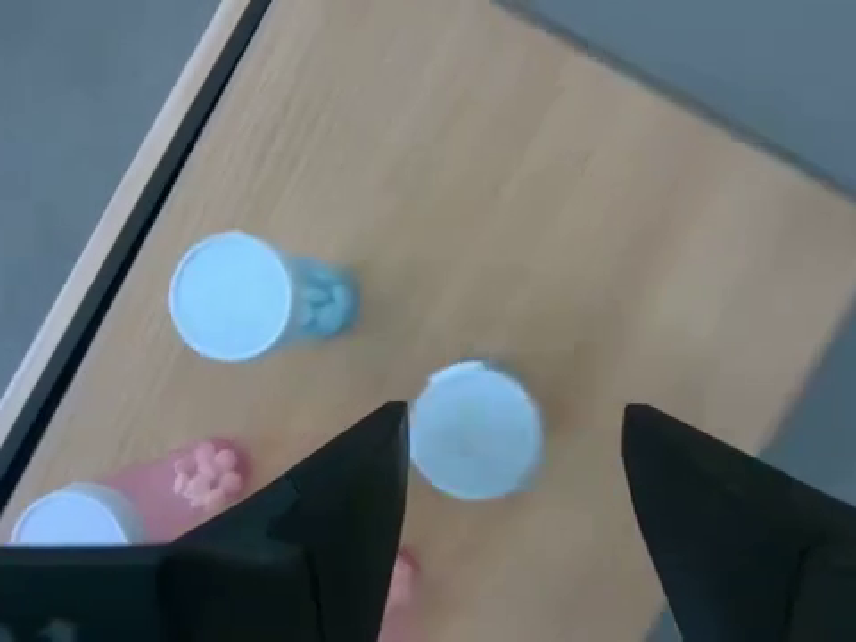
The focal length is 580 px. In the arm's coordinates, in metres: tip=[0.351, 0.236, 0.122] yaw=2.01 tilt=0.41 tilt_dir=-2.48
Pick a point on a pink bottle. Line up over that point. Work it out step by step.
Pink bottle: pixel (113, 500)
Where the gripper would land: (518, 424)
Gap right in the picture ≈ -0.088 m
Gap up in the picture ≈ -0.017 m
Picture right, in the arm's axes = (cos(yaw), sin(yaw)) = (cos(2.01), sin(2.01)) = (-0.425, 0.905)
Picture up, in the arm's axes = (-sin(yaw), cos(yaw)) = (-0.905, -0.425)
Move = gap right × picture right + gap up × picture up = -0.088 × (-0.425, 0.905) + (-0.017) × (-0.905, -0.425) = (0.053, -0.072) m
New position = tip + move = (0.351, 0.236) + (0.053, -0.072) = (0.404, 0.164) m
Distance to move = √(0.053² + (-0.072)²) = 0.089 m
Lined up before moving (within 0.02 m)? 0.089 ≥ 0.02, so no
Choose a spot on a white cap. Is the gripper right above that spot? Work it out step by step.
White cap: pixel (81, 516)
Where the gripper would land: (518, 424)
Gap right in the picture ≈ -0.092 m
Gap up in the picture ≈ -0.020 m
Picture right, in the arm's axes = (cos(yaw), sin(yaw)) = (cos(2.01), sin(2.01)) = (-0.425, 0.905)
Picture up, in the arm's axes = (-sin(yaw), cos(yaw)) = (-0.905, -0.425)
Move = gap right × picture right + gap up × picture up = -0.092 × (-0.425, 0.905) + (-0.020) × (-0.905, -0.425) = (0.057, -0.075) m
New position = tip + move = (0.351, 0.236) + (0.057, -0.075) = (0.408, 0.161) m
Distance to move = √(0.057² + (-0.075)²) = 0.094 m
Lined up (within 0.02 m)? 0.094 ≥ 0.02, so no
